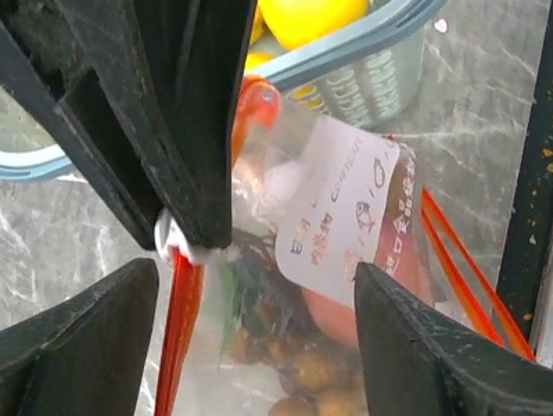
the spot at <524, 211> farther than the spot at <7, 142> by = 7.3 centimetres
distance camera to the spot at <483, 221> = 37.0 centimetres
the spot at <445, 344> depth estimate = 8.8 centimetres
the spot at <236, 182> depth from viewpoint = 17.3 centimetres
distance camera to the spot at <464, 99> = 39.0 centimetres
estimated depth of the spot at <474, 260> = 36.6 centimetres
